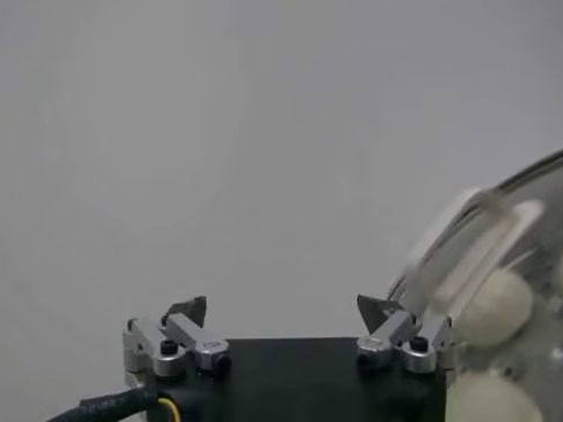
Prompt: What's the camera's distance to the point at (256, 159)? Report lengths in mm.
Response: About 594 mm.

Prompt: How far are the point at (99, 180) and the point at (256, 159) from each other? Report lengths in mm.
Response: About 247 mm.

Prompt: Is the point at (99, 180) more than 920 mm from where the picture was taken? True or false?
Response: False.

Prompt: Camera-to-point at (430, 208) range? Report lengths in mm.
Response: About 613 mm.

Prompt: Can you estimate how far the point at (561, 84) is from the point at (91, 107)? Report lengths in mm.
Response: About 761 mm.

